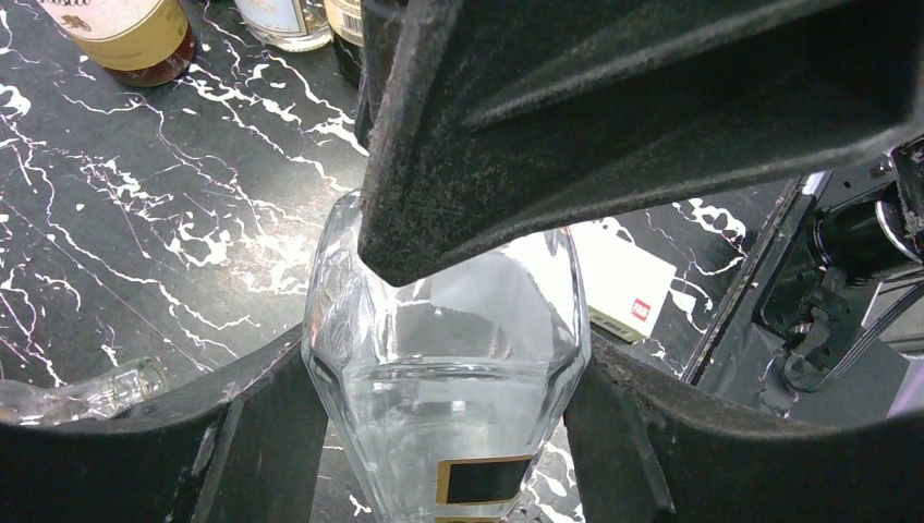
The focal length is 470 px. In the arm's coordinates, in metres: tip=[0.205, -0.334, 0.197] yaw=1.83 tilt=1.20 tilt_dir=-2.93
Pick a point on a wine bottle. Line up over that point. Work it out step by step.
Wine bottle: at (133, 33)
Where the gripper would land: (445, 322)
Gap right in the picture ≈ -0.199 m
Gap up in the picture ≈ 0.215 m
Picture right, in the arm's axes = (cos(yaw), sin(yaw)) = (cos(1.83), sin(1.83)) = (-0.256, 0.967)
Picture up, in the arm's axes = (-sin(yaw), cos(yaw)) = (-0.967, -0.256)
Move = gap right × picture right + gap up × picture up = -0.199 × (-0.256, 0.967) + 0.215 × (-0.967, -0.256) = (-0.157, -0.247) m
Target = tip + move = (0.205, -0.334) + (-0.157, -0.247) = (0.048, -0.581) m
Length of the move = √((-0.157)² + (-0.247)²) = 0.293 m
Lined up before the move (within 0.02 m)? 0.293 ≥ 0.02, so no
